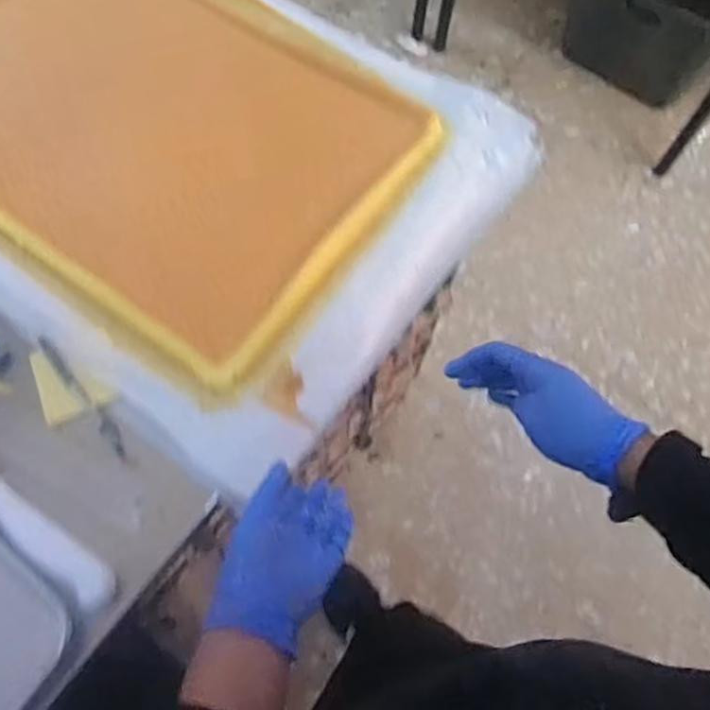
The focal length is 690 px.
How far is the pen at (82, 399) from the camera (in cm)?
62.8
